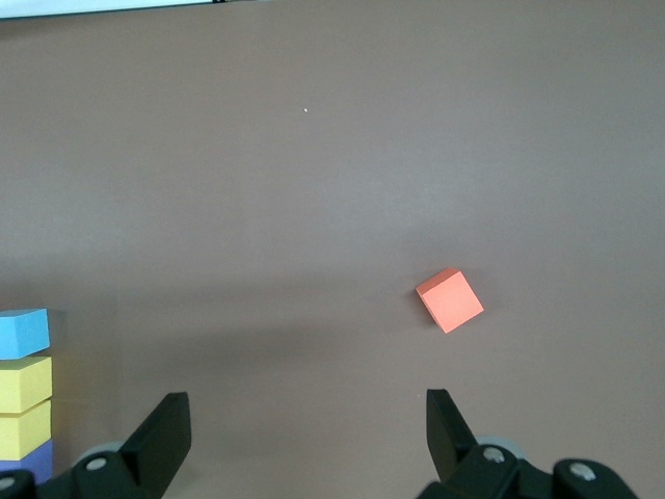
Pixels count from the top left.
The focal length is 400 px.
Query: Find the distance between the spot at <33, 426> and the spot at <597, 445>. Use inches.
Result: Measured point to point, the spot at <33, 426> and the spot at <597, 445> are 32.7 inches apart.
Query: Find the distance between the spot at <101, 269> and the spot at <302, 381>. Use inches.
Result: Measured point to point, the spot at <101, 269> and the spot at <302, 381> are 13.5 inches apart.
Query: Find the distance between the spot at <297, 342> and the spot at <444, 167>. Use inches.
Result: Measured point to point, the spot at <297, 342> and the spot at <444, 167> are 13.1 inches apart.
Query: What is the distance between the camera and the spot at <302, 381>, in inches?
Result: Relative to the camera, the spot at <302, 381> sits at a depth of 23.6 inches.
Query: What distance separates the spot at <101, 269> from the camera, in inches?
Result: Looking through the camera, the spot at <101, 269> is about 23.5 inches away.
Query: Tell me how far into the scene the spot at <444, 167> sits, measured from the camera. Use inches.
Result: The depth of the spot at <444, 167> is 22.8 inches.
